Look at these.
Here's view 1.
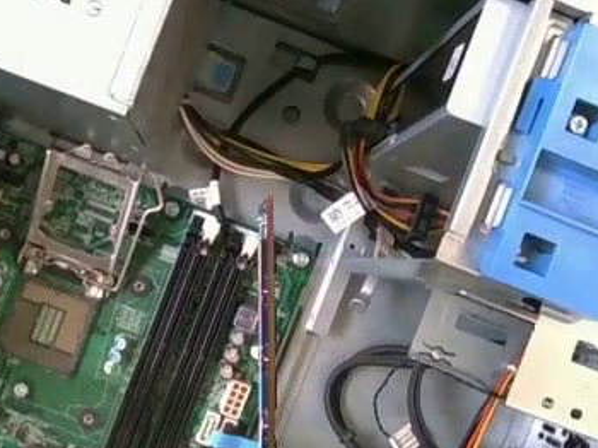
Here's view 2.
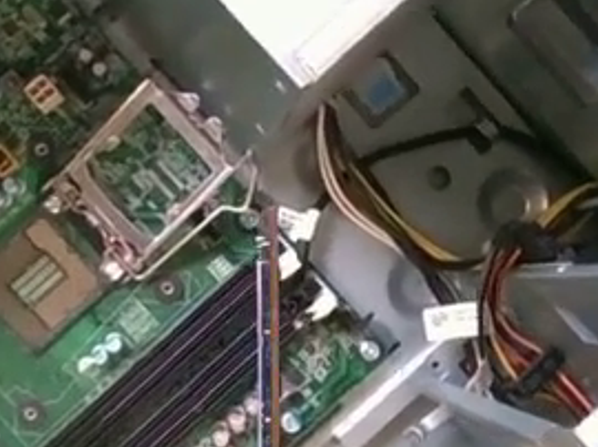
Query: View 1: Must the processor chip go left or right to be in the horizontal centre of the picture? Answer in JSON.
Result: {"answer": "right"}
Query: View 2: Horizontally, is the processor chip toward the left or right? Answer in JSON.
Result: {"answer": "left"}
